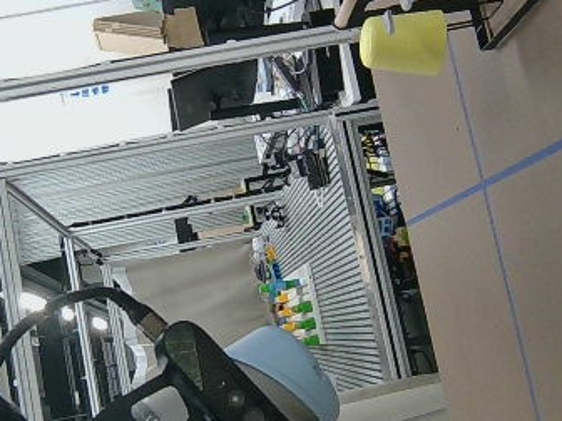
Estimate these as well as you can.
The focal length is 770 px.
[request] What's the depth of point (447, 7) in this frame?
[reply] 98.8 cm
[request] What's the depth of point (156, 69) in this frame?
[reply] 150.2 cm
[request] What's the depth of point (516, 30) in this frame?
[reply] 90.4 cm
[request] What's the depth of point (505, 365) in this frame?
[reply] 112.1 cm
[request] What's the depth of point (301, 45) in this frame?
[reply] 154.5 cm
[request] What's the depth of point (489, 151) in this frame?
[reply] 104.4 cm
